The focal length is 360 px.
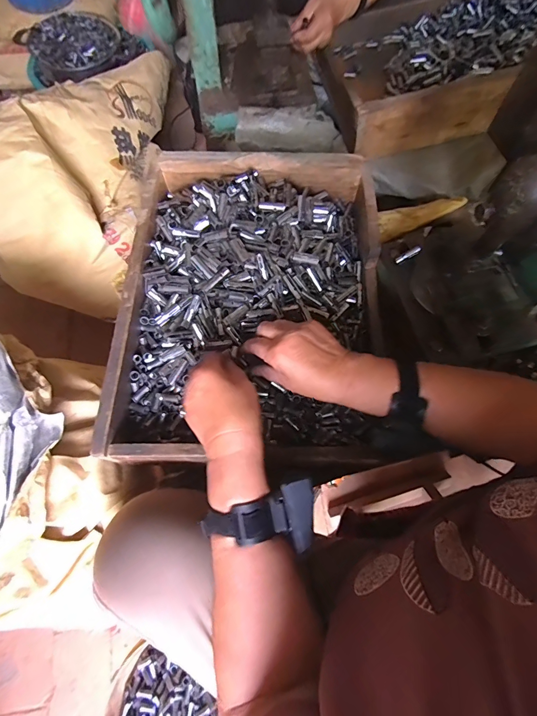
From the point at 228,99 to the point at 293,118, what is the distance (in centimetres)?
13.2

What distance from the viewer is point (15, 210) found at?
2.148 ft

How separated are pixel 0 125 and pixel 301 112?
0.527 m

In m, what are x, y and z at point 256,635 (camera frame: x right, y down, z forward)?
(-0.010, 0.227, 0.297)

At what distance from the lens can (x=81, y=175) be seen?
71.8cm

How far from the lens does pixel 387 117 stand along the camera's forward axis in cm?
59.9

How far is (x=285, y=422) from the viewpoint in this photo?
0.465 metres

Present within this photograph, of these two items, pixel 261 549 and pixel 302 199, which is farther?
pixel 302 199

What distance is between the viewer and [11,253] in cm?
68.6

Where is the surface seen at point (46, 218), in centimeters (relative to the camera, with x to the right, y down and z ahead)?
(-41.5, -26.0, 68.1)

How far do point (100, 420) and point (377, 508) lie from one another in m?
0.642

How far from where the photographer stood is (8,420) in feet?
1.359

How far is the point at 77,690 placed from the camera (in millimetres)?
687

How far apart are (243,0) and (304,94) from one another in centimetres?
24.1

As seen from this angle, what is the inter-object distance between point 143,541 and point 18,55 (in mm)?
1497

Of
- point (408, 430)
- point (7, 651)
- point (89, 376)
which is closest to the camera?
point (408, 430)

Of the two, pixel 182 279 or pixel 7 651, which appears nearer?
pixel 182 279

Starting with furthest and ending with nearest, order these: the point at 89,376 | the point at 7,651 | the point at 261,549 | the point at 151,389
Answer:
the point at 7,651 > the point at 89,376 > the point at 151,389 > the point at 261,549

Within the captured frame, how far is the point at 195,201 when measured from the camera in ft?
1.708

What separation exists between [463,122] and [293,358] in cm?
56.6

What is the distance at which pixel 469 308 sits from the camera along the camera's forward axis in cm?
49.8

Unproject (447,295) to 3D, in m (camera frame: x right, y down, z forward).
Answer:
(0.252, -0.089, 0.514)
